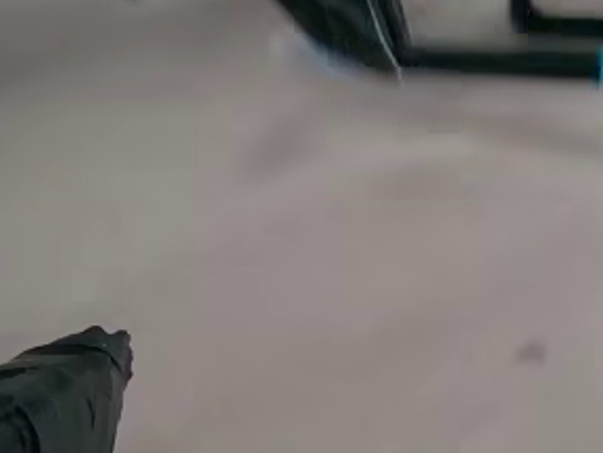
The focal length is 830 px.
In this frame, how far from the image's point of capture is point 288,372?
0.238 meters

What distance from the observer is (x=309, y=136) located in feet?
0.994

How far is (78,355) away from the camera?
9.2 centimetres

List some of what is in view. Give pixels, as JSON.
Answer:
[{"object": "pen", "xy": [537, 63]}]

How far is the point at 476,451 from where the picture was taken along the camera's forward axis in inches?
8.48

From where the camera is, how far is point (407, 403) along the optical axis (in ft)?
0.746

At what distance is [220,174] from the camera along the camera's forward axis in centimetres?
29.4

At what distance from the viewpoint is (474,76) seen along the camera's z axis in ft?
1.050

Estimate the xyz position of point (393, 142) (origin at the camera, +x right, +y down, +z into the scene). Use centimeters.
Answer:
(3.3, -2.9, 29.8)

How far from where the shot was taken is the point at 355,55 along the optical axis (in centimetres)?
29.3

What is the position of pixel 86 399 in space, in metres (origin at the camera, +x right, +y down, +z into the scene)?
(-0.023, 0.019, 0.088)

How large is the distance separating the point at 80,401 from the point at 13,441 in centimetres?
1.6
